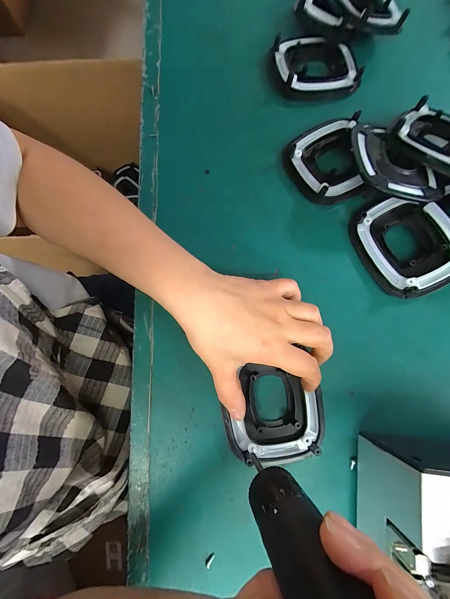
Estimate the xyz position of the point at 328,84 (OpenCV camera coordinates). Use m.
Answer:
(0.127, -0.265, 0.308)

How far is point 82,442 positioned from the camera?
11.33 inches

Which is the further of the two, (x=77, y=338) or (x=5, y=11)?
(x=5, y=11)

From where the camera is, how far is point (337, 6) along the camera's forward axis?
336mm

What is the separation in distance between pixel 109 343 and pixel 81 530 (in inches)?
10.07

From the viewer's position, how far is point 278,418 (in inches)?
9.34

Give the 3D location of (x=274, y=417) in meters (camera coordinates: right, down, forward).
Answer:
(0.047, 0.112, 0.238)

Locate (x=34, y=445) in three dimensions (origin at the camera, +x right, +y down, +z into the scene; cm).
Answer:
(-17.7, 13.6, 23.3)

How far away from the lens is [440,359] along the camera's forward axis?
25.5 centimetres

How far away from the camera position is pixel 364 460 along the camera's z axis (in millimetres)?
223

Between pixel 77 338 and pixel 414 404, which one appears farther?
pixel 77 338

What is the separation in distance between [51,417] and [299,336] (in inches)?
10.24

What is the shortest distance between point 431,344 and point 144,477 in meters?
0.309

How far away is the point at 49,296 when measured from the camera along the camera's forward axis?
0.992 feet

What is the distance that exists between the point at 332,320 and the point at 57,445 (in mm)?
316

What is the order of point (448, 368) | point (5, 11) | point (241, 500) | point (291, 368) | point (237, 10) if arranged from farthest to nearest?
point (5, 11)
point (237, 10)
point (448, 368)
point (241, 500)
point (291, 368)

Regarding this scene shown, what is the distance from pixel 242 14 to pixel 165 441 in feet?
1.628

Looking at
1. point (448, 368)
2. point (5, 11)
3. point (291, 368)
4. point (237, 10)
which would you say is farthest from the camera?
point (5, 11)

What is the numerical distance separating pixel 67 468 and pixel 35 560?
0.611ft

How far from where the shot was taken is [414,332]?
261 mm

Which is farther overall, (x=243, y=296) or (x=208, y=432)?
(x=208, y=432)

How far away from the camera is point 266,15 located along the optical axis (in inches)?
13.35

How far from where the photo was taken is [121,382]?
35.2 cm
